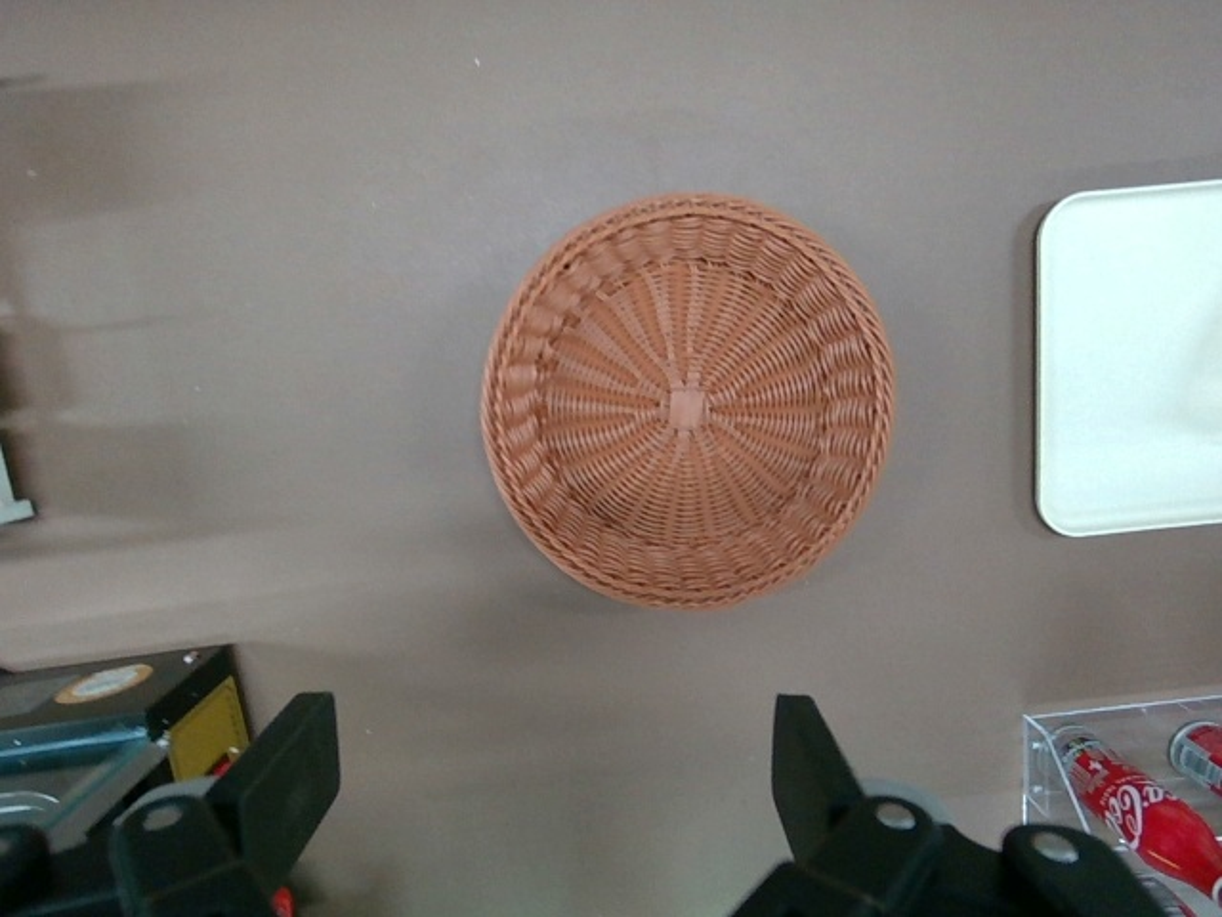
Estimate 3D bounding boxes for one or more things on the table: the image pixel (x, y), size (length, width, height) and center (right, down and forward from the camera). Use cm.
- round wicker basket: [688, 400], [28.4, 28.1, 5.6], [5.6, -3.9, 55.1] cm

